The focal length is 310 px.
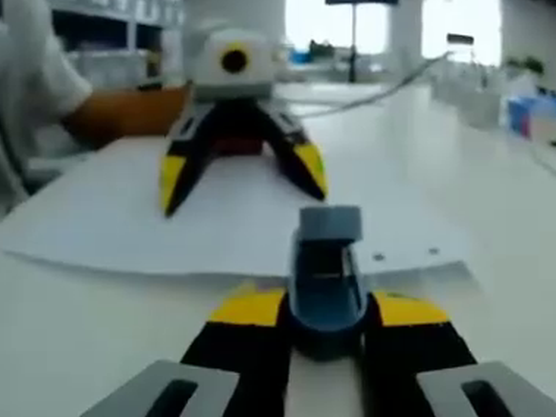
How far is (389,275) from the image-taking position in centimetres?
14.6

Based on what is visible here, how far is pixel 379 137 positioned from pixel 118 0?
88.38 inches

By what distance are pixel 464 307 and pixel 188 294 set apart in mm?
125

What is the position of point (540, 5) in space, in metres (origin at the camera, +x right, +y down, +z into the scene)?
(4.482, -3.326, 3.034)

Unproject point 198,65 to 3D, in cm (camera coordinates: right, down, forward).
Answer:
(-7.5, -12.5, 25.3)

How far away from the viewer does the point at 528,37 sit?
10.979 ft

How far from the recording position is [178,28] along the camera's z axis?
3.028m

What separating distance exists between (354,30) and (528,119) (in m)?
1.994

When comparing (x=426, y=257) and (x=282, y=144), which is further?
(x=282, y=144)

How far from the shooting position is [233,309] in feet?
0.323

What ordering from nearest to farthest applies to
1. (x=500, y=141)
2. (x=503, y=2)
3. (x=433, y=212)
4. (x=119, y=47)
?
(x=433, y=212), (x=500, y=141), (x=119, y=47), (x=503, y=2)

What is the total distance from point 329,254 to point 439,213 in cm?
11.7

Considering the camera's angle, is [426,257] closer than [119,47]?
Yes

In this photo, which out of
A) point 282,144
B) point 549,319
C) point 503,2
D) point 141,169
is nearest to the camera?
point 549,319

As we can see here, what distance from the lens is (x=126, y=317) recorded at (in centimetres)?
12.4

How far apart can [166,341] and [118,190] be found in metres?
0.179

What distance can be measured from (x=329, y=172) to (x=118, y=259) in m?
0.187

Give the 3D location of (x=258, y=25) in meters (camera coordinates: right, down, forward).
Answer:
(-0.347, -2.609, 3.960)

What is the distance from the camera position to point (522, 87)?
14.60 inches

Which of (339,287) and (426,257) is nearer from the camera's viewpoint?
(339,287)

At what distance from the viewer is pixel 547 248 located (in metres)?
0.136

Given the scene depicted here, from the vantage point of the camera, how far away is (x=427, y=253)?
0.509ft

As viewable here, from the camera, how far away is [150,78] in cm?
245.5
